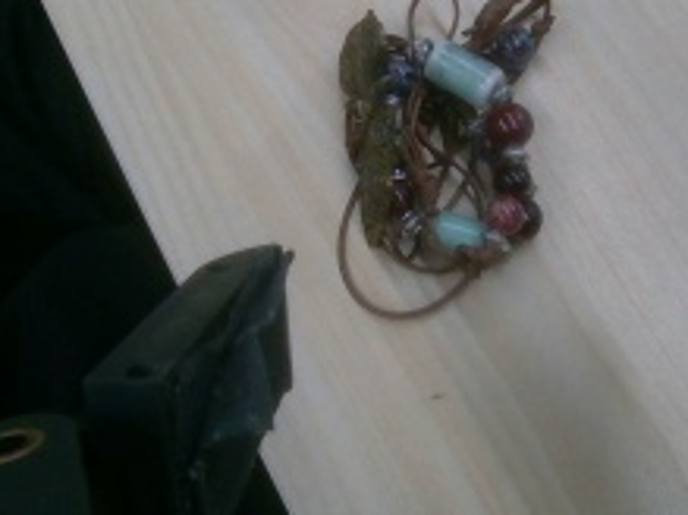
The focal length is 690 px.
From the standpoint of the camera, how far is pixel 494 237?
0.436 ft

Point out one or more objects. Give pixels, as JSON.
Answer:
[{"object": "beaded bracelet", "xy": [444, 158]}]

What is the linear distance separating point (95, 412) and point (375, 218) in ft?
0.29

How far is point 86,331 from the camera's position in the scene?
0.25m

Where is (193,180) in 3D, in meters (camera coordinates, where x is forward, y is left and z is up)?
(0.164, 0.034, 0.018)

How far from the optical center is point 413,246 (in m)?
0.15

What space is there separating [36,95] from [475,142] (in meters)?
0.20

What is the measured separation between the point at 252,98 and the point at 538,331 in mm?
85

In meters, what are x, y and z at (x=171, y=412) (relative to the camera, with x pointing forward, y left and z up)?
(0.067, 0.016, -0.014)

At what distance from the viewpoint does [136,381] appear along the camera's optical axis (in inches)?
2.61

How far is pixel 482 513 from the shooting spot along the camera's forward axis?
5.48 inches

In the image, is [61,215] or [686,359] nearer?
[686,359]

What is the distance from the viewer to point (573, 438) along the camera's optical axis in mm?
138

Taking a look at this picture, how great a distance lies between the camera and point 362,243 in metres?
0.15

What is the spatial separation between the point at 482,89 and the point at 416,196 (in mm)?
26

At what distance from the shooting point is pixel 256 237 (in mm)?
159

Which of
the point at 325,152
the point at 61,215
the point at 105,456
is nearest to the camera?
the point at 105,456

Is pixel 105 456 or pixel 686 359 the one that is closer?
pixel 105 456
